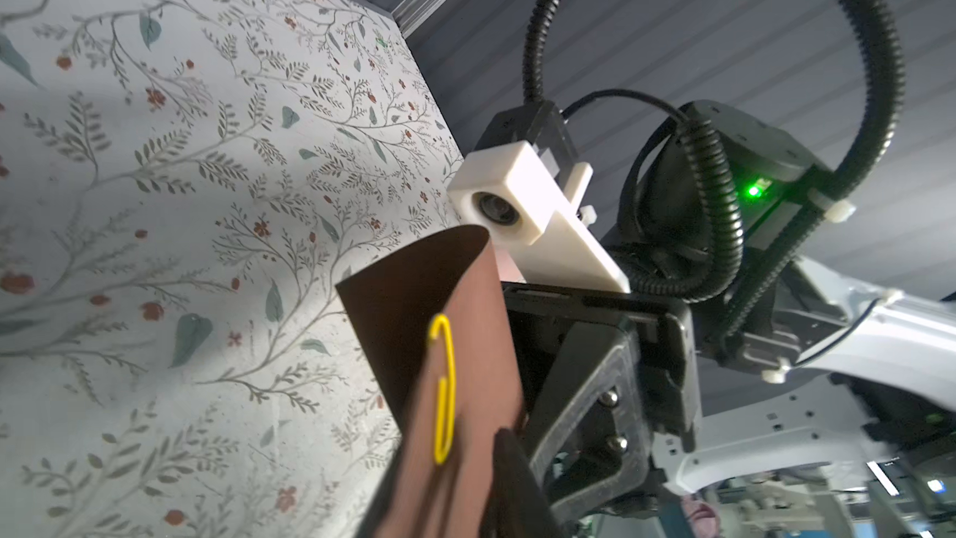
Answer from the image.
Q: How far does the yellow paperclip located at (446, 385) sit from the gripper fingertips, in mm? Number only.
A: 18
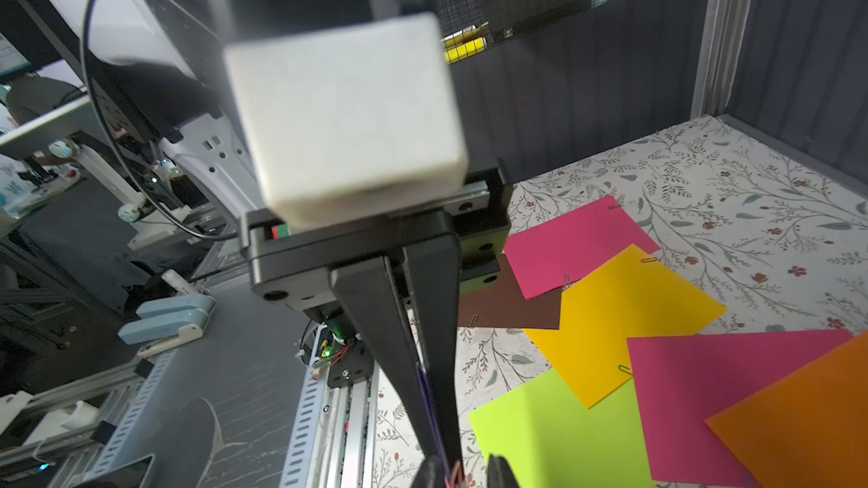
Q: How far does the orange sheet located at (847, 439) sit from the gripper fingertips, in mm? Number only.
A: 394
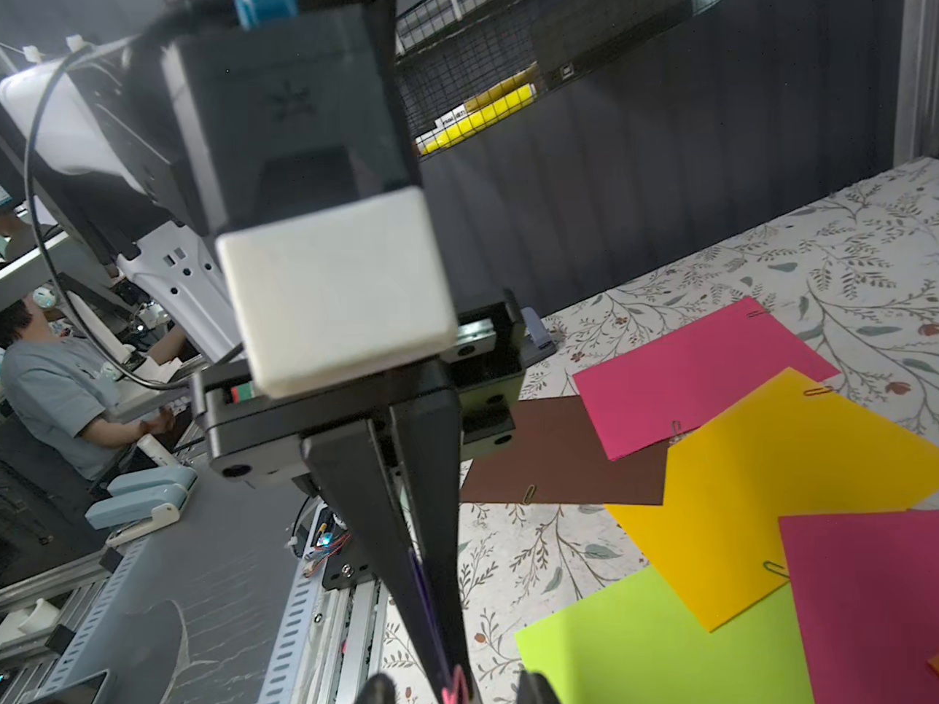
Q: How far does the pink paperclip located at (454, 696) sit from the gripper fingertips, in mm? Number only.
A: 40
